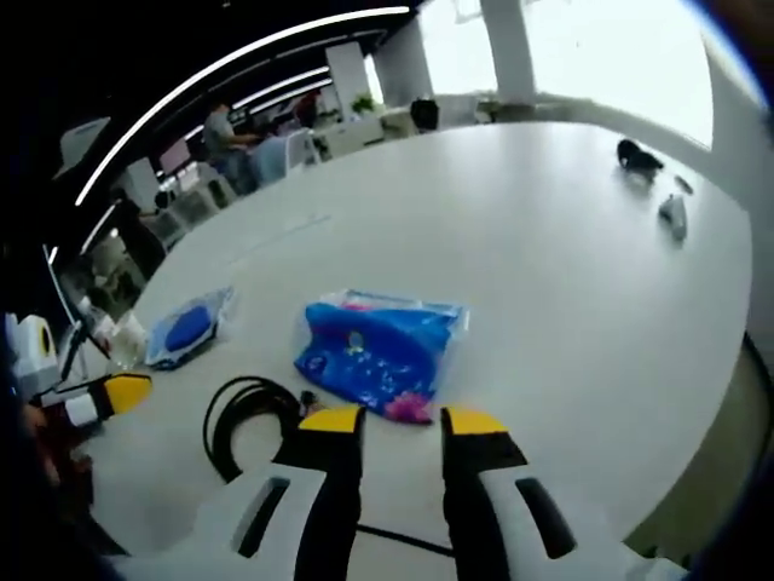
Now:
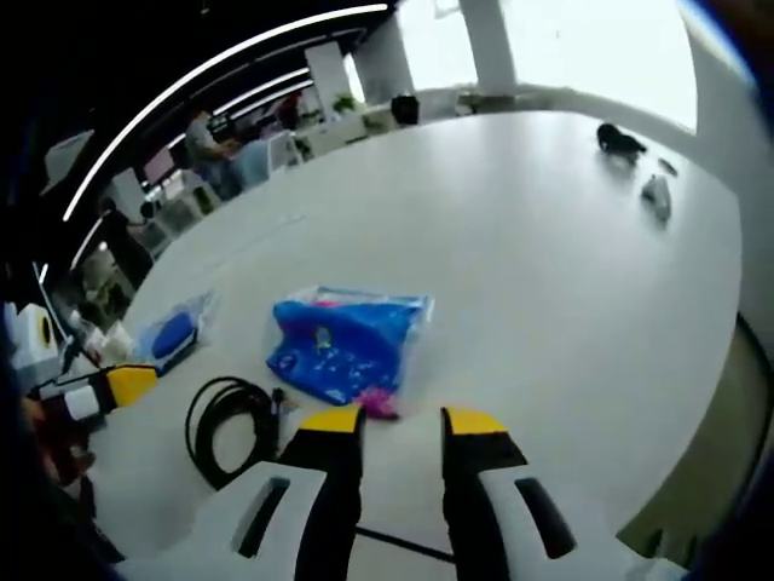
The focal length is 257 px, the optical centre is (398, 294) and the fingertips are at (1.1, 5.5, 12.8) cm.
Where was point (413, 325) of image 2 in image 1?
[452, 334]
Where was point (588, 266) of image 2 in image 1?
[606, 282]
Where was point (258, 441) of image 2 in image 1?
[284, 443]
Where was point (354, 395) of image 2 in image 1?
[388, 400]
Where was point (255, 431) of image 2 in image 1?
[282, 433]
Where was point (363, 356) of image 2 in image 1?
[398, 361]
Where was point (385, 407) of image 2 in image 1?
[420, 412]
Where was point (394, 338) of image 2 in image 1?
[432, 345]
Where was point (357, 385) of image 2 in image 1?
[391, 390]
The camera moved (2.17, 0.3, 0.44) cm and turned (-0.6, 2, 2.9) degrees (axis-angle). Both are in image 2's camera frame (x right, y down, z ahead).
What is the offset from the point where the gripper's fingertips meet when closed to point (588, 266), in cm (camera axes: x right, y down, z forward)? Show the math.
Same point in image 1: (606, 282)
Lens distortion: too large to triangulate
Depth: about 21.3 cm
Right of the camera: about 19.7 cm
Down from the camera: about -2.9 cm
Offset = (right, down, depth) - fingertips = (19.7, -2.9, 21.3) - (1.1, 5.5, 12.8) = (18.6, -8.4, 8.5) cm
Would closing now pinch that exact spot? no
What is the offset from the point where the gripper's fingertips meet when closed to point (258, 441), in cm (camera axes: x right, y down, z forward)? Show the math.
Same point in image 1: (284, 443)
Lens distortion: too large to triangulate
Depth: about 15.3 cm
Right of the camera: about -10.9 cm
Down from the camera: about 11.3 cm
Offset = (right, down, depth) - fingertips = (-10.9, 11.3, 15.3) - (1.1, 5.5, 12.8) = (-12.0, 5.8, 2.5) cm
Would closing now pinch that exact spot? no
